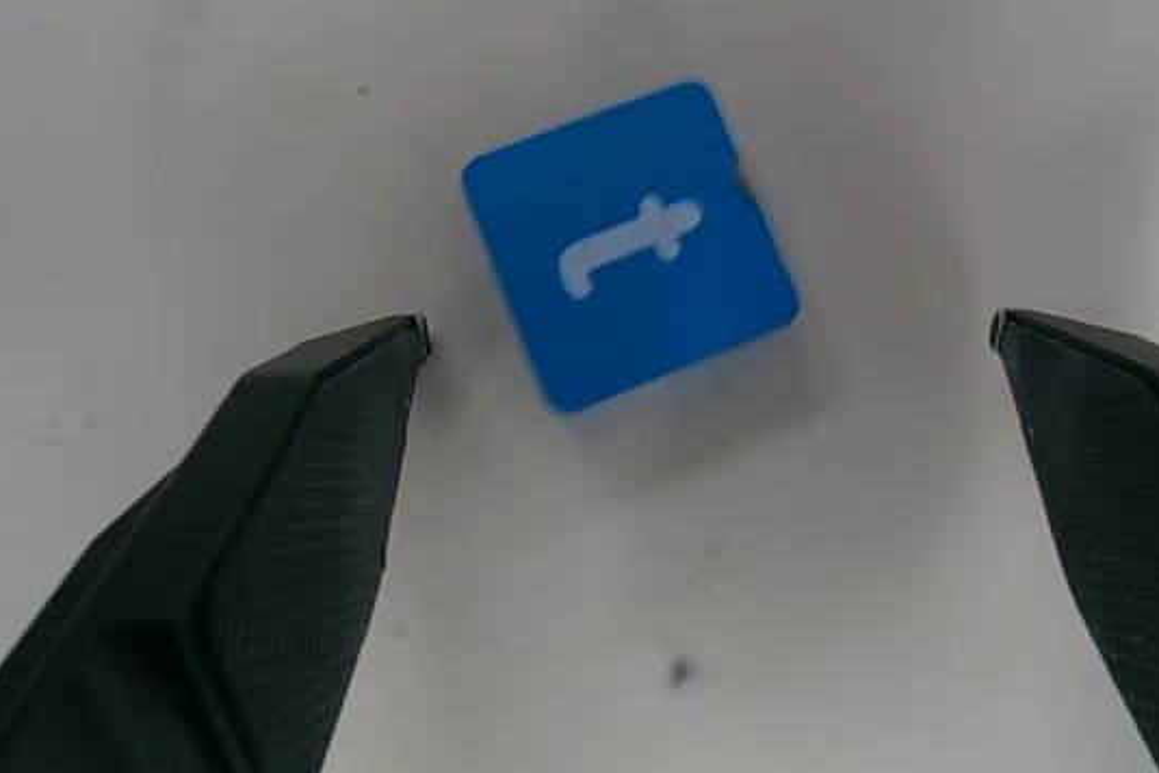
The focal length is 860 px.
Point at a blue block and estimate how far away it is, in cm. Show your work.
Location: (631, 245)
Endpoints: (579, 120), (680, 367)
Size in the image = sqrt((680 - 579)^2 + (367 - 120)^2) = 267 px
Actual size: about 3.1 cm
Depth = focal length * actual size / size in the image = 860 * 3.1 / 267 = 10.0 cm
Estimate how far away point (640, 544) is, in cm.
10.2
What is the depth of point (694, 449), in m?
0.105
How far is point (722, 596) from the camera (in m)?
0.101
